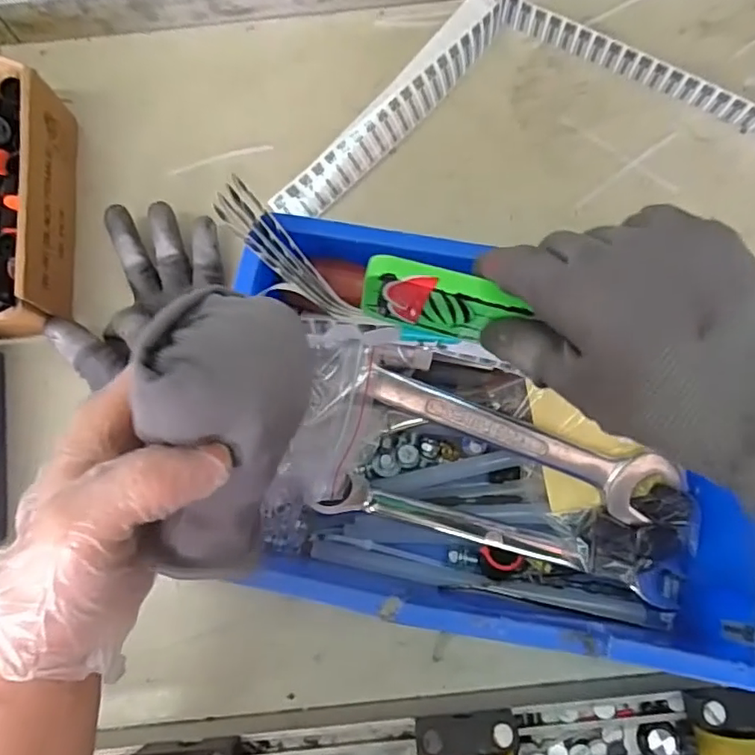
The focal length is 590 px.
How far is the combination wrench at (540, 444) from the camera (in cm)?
34.8
